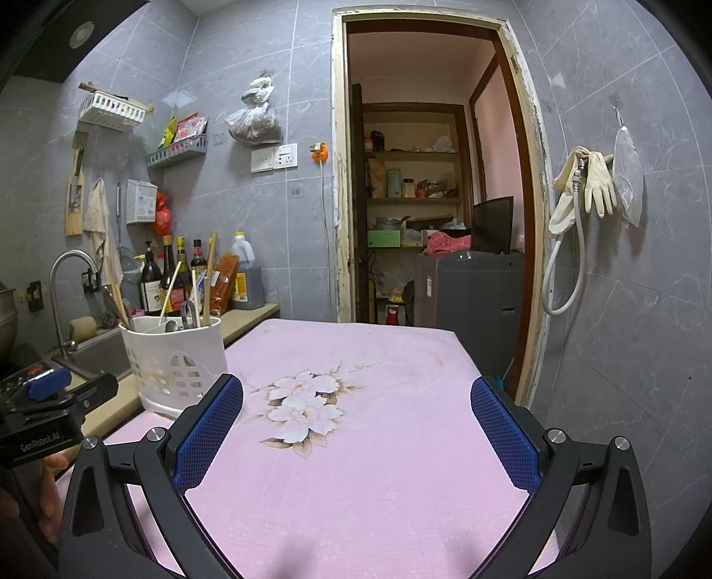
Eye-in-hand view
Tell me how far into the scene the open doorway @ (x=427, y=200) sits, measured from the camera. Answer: The depth is 1.986 meters.
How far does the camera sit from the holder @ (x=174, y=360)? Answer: Looks like 0.263 meters.
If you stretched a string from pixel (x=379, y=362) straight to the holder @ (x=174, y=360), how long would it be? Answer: About 0.328 meters apart.
